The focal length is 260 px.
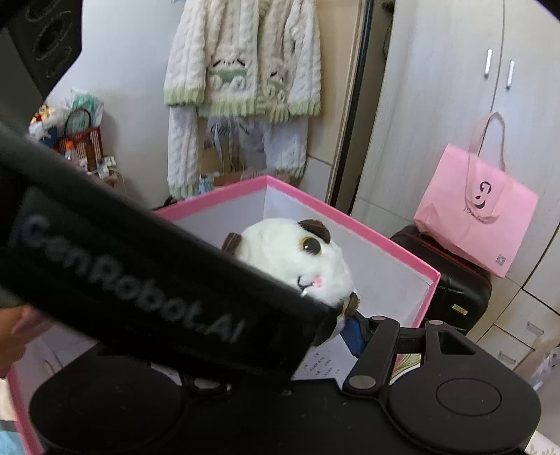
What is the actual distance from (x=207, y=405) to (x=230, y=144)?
4.799ft

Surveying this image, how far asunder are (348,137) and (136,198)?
3.957ft

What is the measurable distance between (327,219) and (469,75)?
0.706m

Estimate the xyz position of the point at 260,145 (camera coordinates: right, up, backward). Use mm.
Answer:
(-113, 505, -1221)

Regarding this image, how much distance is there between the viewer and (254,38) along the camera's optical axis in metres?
0.627

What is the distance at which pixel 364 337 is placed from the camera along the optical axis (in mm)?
98

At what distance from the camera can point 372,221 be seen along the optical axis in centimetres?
90.9

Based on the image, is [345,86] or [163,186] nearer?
[345,86]

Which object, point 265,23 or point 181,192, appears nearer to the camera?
point 265,23

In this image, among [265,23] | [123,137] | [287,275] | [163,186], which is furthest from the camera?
[163,186]

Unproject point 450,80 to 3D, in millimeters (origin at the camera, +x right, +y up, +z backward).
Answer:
(482, 484, -524)

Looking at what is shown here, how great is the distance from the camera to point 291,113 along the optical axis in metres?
0.858

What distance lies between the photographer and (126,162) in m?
1.150

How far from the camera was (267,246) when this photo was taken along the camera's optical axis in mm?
119

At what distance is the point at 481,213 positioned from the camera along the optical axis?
539 mm

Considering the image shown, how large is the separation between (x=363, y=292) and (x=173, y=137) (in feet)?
2.628

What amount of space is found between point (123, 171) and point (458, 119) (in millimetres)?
1482

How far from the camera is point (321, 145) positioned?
1034 millimetres

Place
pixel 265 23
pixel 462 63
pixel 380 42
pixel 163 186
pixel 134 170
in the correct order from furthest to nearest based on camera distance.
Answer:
pixel 163 186, pixel 134 170, pixel 380 42, pixel 265 23, pixel 462 63

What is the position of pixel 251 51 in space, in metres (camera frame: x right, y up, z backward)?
(-0.100, 0.614, -0.646)

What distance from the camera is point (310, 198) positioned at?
0.259 m

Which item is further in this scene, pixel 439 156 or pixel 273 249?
pixel 439 156

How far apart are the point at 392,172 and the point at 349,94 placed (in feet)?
1.200
